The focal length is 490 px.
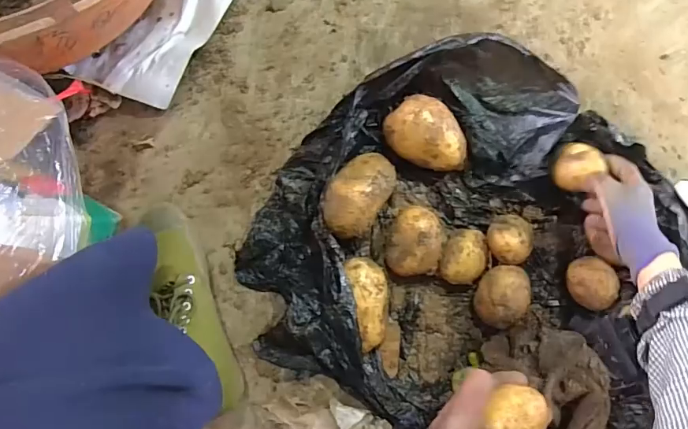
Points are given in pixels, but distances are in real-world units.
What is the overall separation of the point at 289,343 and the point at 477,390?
0.283m

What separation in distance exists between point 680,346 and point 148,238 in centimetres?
46.9

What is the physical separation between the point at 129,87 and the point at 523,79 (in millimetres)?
484

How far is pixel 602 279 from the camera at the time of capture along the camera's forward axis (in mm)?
521

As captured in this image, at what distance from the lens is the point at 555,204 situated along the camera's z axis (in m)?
0.570

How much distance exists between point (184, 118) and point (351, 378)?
1.232 ft

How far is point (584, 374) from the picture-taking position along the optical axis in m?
0.504

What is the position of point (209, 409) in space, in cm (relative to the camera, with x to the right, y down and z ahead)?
(-13.9, 17.7, 43.4)

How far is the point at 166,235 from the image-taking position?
53.7 cm

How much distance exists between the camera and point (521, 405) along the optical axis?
11.39 inches

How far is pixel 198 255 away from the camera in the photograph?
0.536 metres

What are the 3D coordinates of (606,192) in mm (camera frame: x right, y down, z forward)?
(263, -31, 445)

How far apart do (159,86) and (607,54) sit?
1.948 ft

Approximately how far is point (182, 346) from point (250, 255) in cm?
14.5

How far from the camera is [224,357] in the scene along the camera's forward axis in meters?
0.526

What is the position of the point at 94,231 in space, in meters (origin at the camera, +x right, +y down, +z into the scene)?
(-0.321, 0.004, 0.562)

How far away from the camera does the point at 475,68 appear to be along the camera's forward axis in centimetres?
56.0

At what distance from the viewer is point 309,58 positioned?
0.589 m
